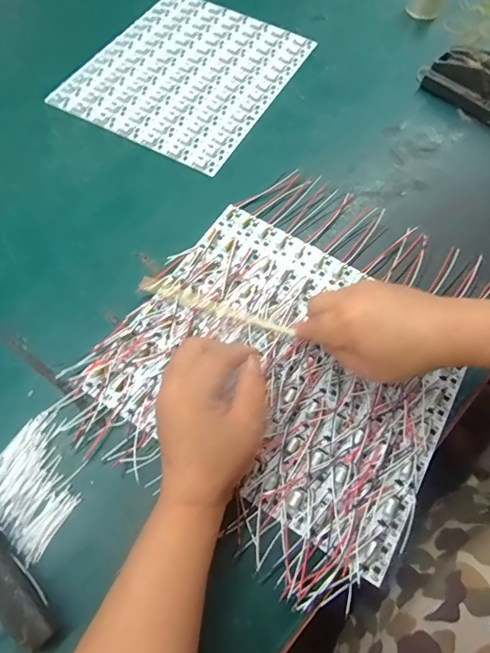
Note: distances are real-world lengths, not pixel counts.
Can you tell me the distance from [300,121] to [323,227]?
173 mm

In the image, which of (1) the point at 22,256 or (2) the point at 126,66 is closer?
(1) the point at 22,256

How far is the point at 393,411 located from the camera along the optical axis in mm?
363

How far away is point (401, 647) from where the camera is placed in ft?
0.900

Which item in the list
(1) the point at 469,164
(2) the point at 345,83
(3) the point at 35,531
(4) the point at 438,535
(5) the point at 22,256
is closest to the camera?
(3) the point at 35,531

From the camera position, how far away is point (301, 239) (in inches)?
17.47

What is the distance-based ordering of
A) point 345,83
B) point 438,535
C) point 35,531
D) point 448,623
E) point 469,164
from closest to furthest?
1. point 448,623
2. point 35,531
3. point 438,535
4. point 469,164
5. point 345,83

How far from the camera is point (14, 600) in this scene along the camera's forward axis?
0.300 meters

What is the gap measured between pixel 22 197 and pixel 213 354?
31.2cm

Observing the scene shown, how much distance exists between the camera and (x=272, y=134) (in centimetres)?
51.6

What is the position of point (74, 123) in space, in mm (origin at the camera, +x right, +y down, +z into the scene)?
(-209, -251, 515)

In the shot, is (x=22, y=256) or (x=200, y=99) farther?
(x=200, y=99)

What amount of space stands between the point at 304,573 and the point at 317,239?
306 millimetres

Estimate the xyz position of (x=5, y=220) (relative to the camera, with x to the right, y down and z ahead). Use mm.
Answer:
(-257, -115, 455)

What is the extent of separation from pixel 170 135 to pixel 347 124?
0.732ft

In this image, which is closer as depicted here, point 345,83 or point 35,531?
point 35,531

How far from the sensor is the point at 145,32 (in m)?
0.584

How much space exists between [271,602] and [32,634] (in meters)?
0.161

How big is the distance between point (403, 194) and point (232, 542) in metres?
0.401

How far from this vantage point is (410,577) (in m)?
0.352

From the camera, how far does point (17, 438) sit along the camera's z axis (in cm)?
35.9

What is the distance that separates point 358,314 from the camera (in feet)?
1.022

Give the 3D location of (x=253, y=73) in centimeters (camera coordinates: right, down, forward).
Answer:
(1.2, -34.2, 54.9)
